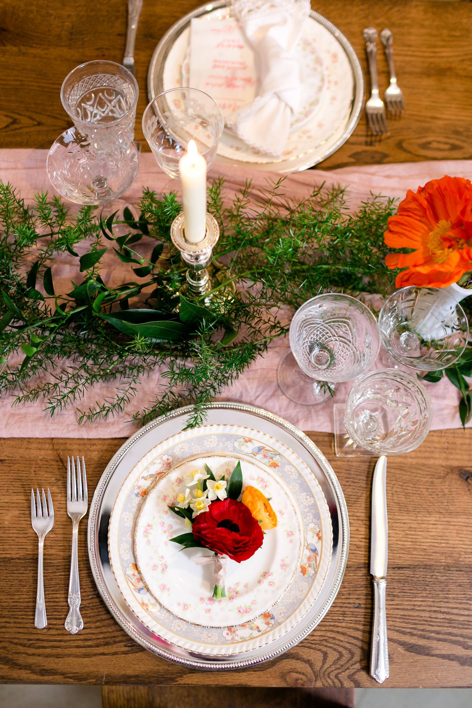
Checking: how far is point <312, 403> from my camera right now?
approximately 766 millimeters
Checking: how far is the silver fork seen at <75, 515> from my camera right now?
approximately 716 millimeters
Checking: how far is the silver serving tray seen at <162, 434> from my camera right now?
approximately 736 millimeters
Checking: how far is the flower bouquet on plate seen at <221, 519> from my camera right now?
approximately 674 millimeters
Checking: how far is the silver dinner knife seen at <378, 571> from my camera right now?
approximately 715 millimeters
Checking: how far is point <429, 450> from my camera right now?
approximately 766 millimeters
